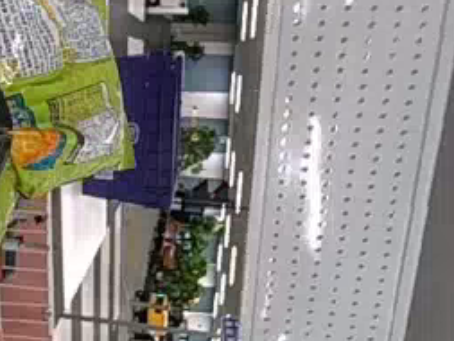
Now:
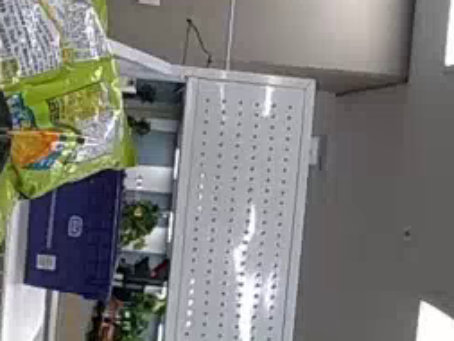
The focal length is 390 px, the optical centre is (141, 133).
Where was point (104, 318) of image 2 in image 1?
[165, 238]
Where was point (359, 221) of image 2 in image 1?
[451, 130]
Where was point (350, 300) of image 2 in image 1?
[434, 216]
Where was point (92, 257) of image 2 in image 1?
[151, 165]
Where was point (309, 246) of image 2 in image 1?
hidden
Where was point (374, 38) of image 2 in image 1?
out of view
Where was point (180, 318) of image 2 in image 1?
[269, 202]
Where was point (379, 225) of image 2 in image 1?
out of view
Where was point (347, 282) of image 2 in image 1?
[430, 197]
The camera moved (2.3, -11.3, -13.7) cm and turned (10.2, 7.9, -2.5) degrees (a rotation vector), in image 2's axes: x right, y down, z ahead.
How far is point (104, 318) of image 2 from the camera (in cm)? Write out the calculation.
Same point in image 1: (165, 238)
Lens distortion: small
With the camera's turn undone = (165, 238) rotated by (-10.2, -7.9, 2.5) degrees = (104, 317)
Disparity in y = 317 - 318 = -1 px, too small to triangulate
Depth by eye ≈ 918.4 cm
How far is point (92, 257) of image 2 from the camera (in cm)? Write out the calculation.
Same point in image 1: (151, 165)
Lens distortion: small
With the camera's turn undone = (151, 165) rotated by (-10.2, -7.9, 2.5) degrees = (93, 236)
Disparity in y = 236 - 257 = -21 px
Pixels from centre = 236 - 133 = 103 px
Depth = (focal length · move down - pixels from centre · move ahead) / disparity = (390 · (-11.3) - 103 · (-13.7)) / (-21) = (-4407 - (-1411.1)) / (-21) = -2995.9 / (-21) = 142.7 cm
